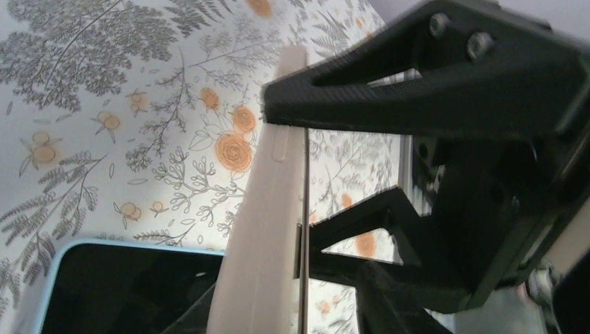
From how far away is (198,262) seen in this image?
9.19 inches

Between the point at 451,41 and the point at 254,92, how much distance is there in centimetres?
26.5

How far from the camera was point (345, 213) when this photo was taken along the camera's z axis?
0.544ft

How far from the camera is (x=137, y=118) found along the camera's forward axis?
0.248 m

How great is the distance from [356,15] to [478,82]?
22.65 inches

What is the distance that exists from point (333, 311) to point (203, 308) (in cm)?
29.0

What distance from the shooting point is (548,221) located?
105 mm

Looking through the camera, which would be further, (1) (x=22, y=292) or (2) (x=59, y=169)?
(2) (x=59, y=169)

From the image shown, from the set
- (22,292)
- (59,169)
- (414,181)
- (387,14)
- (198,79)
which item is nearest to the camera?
(22,292)

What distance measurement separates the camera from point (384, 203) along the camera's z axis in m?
0.169

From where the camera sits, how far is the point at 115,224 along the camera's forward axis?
0.216m

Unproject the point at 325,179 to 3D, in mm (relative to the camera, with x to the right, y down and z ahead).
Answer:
(37, 14, 378)

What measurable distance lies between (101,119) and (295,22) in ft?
0.986

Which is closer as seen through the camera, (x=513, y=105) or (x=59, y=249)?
(x=513, y=105)

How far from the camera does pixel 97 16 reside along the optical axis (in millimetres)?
251

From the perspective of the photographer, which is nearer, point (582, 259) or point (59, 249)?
point (582, 259)

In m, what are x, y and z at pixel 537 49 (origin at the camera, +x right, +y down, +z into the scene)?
(0.057, -0.028, 0.073)

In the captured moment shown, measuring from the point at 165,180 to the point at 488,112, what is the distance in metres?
0.228

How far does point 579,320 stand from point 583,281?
1.2 cm

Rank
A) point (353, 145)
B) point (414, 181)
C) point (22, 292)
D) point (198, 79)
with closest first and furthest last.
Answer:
point (22, 292), point (198, 79), point (353, 145), point (414, 181)

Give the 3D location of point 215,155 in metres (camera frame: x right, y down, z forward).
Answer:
(-0.071, -0.010, 0.286)

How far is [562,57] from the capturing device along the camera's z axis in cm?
6.8

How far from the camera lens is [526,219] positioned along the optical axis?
0.337 ft
